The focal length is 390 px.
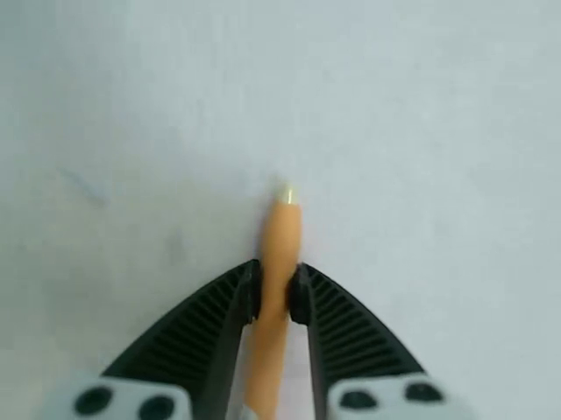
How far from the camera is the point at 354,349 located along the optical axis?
9.2cm

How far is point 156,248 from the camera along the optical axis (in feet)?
0.445

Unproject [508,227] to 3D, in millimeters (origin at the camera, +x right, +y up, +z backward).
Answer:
(76, -6, -138)

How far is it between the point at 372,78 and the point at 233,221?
2.60 inches

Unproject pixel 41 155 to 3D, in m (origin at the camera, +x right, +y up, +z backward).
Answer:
(-0.080, 0.018, -0.129)

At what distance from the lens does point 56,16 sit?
0.122 metres

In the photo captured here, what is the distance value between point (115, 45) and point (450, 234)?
0.127 metres

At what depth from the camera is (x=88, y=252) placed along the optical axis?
0.135 m

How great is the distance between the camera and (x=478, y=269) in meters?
0.140

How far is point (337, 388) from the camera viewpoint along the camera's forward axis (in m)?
0.078

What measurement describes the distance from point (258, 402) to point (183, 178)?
0.270 feet

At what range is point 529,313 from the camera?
143 millimetres

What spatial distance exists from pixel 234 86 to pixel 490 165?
0.090 meters

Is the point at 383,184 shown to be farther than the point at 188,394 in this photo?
Yes

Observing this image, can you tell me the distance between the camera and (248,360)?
0.457 ft

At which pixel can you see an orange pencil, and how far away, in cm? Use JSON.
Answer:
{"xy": [280, 245], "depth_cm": 13.1}

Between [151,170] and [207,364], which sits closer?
[207,364]
